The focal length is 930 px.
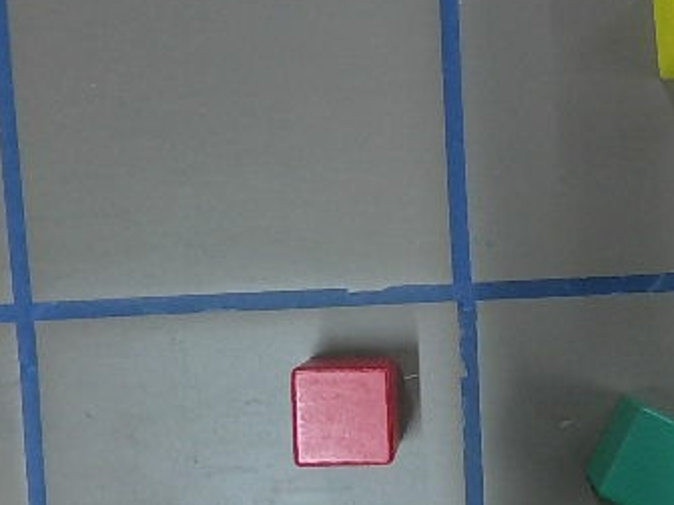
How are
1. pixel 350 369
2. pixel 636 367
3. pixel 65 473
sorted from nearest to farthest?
pixel 350 369
pixel 636 367
pixel 65 473

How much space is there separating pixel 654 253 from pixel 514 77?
0.394 ft

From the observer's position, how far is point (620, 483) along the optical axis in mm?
440

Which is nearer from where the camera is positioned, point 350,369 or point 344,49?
point 350,369

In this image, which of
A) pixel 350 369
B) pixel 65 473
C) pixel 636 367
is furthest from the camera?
pixel 65 473

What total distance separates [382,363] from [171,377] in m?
0.12

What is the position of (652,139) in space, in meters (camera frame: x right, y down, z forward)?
(0.167, -0.061, 0.482)

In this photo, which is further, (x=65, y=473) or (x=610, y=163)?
(x=65, y=473)

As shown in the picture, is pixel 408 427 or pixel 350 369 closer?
pixel 350 369

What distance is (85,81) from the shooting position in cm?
52.2

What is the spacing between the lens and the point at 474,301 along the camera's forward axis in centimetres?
49.4

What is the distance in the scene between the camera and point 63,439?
0.52m

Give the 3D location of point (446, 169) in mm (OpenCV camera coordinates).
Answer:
(58, -44, 497)

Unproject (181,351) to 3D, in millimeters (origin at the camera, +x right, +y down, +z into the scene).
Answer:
(-84, 54, 515)

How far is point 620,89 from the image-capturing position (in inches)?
19.07

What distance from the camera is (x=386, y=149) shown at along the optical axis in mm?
501

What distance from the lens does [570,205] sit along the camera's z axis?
0.49 m

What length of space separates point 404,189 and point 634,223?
0.12m

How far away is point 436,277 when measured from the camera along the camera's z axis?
1.631 feet

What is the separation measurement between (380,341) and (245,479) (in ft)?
0.35

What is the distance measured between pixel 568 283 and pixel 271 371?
0.550ft

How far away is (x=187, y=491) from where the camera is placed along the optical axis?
51.4 cm

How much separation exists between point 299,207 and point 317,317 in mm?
60
